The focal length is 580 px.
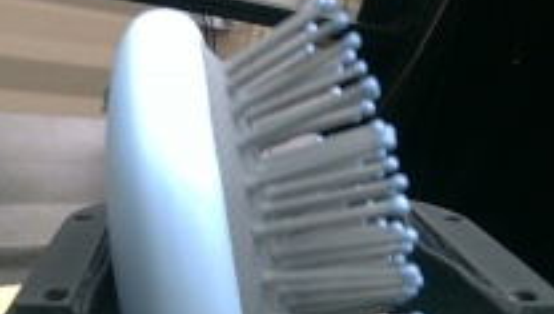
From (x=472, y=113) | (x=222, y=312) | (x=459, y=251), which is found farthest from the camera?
(x=472, y=113)

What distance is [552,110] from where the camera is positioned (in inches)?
52.53

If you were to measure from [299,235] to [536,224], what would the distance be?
54.69 inches

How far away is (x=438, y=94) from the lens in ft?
4.649

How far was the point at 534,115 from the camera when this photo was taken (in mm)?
1367

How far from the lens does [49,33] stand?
1215 millimetres

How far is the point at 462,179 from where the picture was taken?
150.6cm

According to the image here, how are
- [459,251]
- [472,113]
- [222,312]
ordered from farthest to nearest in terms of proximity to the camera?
1. [472,113]
2. [459,251]
3. [222,312]

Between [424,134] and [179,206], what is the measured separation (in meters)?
1.438

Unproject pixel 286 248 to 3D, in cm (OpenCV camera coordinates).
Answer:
(0.1, 1.3, 7.9)

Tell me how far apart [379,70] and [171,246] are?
1.357 metres

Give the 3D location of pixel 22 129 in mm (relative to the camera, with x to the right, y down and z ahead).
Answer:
(-870, -98, 1898)

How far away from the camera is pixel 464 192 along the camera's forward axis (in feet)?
4.916

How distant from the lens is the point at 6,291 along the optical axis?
1.123ft

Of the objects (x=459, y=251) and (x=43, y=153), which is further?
(x=43, y=153)

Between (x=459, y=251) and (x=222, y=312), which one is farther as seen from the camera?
(x=459, y=251)

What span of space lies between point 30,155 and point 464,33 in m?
1.274

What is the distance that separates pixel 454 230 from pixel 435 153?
1.449m

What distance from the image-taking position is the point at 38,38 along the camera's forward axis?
3.968 feet

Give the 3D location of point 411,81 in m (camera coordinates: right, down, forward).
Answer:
(0.294, -0.166, 1.368)

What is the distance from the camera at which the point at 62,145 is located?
188.8cm

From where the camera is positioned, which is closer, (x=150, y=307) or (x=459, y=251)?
(x=150, y=307)
